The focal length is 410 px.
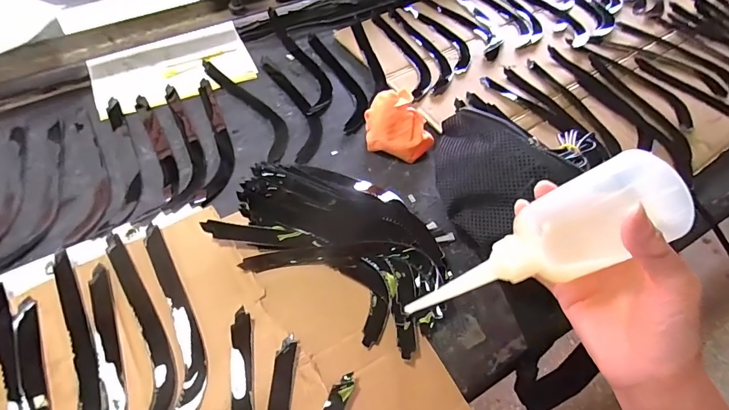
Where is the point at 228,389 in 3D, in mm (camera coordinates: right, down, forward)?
(-116, 158, 355)

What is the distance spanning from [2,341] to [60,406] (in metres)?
0.09

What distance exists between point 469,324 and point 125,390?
313 mm

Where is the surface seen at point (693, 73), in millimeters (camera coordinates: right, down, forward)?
(509, -204, 609)

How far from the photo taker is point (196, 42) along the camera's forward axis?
0.63 m

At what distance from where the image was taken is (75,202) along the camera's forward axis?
47.1 centimetres

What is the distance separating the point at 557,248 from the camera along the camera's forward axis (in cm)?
27.0

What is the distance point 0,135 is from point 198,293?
1.219 feet

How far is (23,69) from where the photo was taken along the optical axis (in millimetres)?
541

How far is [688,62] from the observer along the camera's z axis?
0.62m

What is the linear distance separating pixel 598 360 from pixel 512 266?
8.5 cm

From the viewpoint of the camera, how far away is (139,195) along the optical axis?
48.0cm

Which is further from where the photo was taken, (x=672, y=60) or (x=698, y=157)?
(x=672, y=60)

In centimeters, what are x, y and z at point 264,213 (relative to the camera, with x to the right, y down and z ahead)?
(-10.6, 0.9, 43.7)

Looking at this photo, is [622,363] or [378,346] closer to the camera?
[622,363]

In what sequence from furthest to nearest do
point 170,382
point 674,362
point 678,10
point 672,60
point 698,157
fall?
point 678,10 > point 672,60 > point 698,157 > point 170,382 > point 674,362

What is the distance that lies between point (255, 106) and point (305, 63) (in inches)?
4.45

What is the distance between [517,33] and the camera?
65.0cm

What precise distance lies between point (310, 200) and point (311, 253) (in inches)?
2.25

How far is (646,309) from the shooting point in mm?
249

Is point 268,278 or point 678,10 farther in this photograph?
point 678,10

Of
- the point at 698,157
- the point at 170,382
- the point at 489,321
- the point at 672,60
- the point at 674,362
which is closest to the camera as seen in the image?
the point at 674,362

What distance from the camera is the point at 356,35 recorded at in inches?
25.21
